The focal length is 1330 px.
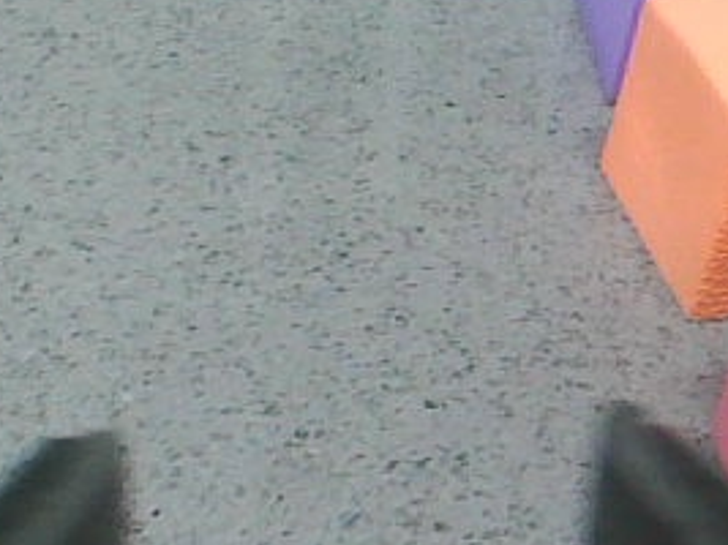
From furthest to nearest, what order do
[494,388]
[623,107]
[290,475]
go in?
[623,107] → [494,388] → [290,475]

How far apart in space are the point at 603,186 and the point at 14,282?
0.16 meters

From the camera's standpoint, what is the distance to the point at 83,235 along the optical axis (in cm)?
34.7

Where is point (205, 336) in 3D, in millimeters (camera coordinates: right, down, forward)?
(-38, 15, 325)

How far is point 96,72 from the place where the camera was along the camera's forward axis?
399 mm

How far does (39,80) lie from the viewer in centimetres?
39.3

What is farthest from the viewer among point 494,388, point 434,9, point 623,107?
point 434,9

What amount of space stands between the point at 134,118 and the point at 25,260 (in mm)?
64

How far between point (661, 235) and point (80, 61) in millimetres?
180

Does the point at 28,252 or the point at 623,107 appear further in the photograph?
the point at 623,107

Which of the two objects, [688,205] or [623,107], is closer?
[688,205]

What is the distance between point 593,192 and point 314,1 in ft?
0.40

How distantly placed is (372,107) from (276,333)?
98mm

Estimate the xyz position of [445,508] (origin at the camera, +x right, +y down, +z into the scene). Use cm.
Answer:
(1.8, 5.1, 29.4)

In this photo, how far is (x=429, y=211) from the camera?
1.197 feet

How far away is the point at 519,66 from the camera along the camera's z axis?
418 millimetres

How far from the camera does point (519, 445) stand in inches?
12.12

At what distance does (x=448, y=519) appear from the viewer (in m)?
0.29

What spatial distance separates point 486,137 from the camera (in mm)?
391

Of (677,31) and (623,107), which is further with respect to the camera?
(623,107)

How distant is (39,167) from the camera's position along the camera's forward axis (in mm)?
365

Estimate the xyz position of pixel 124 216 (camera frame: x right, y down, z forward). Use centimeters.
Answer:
(-6.4, -1.5, 35.3)

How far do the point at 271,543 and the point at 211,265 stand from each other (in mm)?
85
